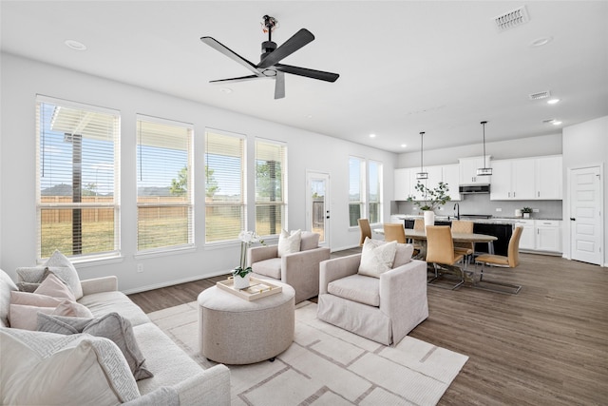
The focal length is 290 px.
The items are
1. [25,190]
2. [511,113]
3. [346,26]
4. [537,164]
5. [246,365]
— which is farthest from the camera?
[537,164]

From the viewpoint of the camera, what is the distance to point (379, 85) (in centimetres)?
419

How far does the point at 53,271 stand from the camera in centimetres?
240

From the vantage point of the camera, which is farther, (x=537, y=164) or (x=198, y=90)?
(x=537, y=164)

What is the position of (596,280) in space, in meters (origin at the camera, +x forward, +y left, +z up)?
(4.80, -4.90, -1.29)

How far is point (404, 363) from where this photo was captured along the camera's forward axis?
2375mm

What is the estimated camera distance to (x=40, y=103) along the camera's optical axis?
352 centimetres

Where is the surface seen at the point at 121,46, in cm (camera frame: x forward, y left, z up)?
(312, 200, 171)

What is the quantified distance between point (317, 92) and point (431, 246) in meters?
3.00

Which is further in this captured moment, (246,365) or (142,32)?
(142,32)

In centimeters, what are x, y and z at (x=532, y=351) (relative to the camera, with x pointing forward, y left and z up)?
(258, -206, -134)

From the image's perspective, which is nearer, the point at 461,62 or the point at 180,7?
the point at 180,7

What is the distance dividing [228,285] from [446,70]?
12.2ft

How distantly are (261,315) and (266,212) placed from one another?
12.3ft

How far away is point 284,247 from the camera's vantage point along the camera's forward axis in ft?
13.9

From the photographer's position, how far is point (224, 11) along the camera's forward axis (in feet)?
8.42

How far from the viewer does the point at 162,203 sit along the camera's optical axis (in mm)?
4555

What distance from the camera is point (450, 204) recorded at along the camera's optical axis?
29.2 ft

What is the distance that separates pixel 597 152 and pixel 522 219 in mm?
2077

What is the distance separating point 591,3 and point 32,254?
623 centimetres

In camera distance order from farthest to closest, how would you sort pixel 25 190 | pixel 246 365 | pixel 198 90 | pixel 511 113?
pixel 511 113
pixel 198 90
pixel 25 190
pixel 246 365

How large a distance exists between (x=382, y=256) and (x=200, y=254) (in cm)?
321

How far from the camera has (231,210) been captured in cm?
539
